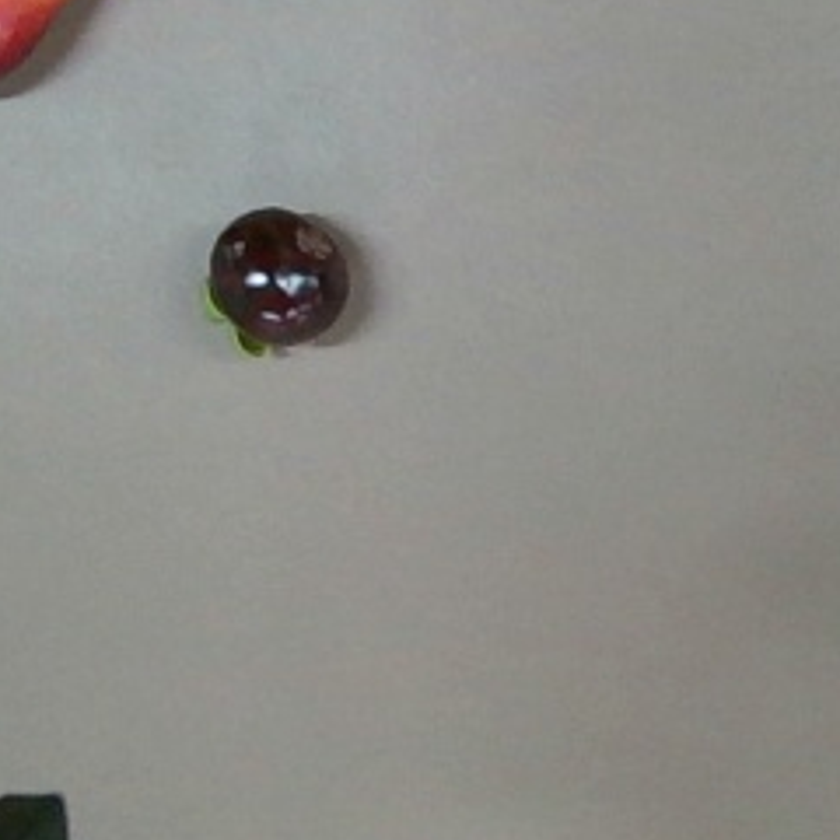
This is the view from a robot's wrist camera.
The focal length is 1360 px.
<question>Is the small dark round fruit at pixel x=274, y=271 less broad than 10 cm? Answer yes or no.</question>
<answer>yes</answer>
<question>Horizontal centring check: should the small dark round fruit at pixel x=274, y=271 move left or right, with the camera held still?</question>
<answer>right</answer>
